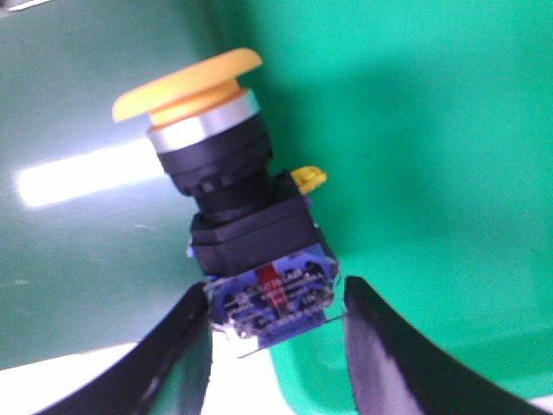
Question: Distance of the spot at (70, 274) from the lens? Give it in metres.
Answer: The depth is 0.205 m.

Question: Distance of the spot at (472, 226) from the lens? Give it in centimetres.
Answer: I'd estimate 24.8 cm.

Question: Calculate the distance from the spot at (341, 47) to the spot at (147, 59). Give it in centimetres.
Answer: About 10.8 cm.

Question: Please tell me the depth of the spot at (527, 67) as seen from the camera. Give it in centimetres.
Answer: The spot at (527, 67) sits about 23.3 cm away.

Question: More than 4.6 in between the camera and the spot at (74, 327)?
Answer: Yes

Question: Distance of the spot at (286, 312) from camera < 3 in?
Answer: No

